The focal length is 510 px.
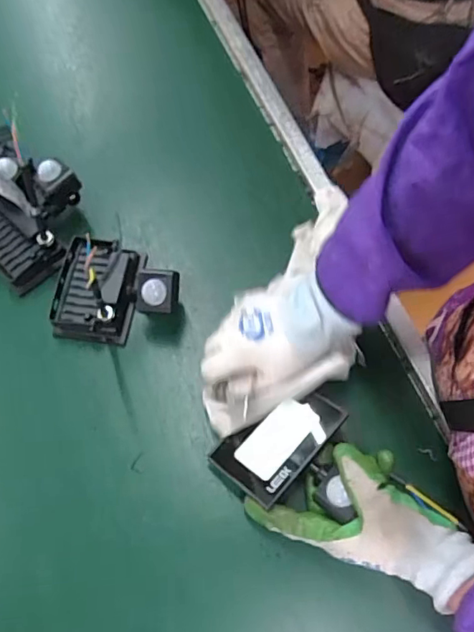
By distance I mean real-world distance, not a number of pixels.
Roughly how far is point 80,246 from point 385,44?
0.80 meters

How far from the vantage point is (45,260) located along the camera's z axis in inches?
21.54

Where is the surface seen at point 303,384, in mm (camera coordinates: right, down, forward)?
(58, 62, 450)

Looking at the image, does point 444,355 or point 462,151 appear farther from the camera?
point 444,355

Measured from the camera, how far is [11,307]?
55.4 cm

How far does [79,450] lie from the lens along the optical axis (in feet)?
1.69

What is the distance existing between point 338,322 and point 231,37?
0.48 m

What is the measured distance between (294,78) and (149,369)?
1.15 meters

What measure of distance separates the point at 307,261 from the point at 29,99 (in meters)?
1.74

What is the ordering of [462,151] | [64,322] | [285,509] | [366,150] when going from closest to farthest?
[462,151]
[285,509]
[64,322]
[366,150]

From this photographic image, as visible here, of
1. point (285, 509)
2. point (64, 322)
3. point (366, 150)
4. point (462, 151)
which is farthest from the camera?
point (366, 150)

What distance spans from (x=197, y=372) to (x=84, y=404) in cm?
12.4

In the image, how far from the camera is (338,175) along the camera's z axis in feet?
3.96

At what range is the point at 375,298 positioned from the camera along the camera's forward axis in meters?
0.42

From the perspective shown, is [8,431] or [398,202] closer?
[398,202]

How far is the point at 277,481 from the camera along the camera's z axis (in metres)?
0.42

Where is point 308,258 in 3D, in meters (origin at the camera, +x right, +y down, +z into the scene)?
(0.071, -0.055, 0.526)

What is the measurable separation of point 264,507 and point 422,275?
226 mm

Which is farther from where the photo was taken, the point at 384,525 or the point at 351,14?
the point at 351,14

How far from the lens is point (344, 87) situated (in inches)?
43.84

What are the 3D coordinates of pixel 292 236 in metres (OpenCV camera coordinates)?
(0.059, -0.083, 0.572)

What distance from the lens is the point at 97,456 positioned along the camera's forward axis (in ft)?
1.66

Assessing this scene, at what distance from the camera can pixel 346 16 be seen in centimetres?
96.4
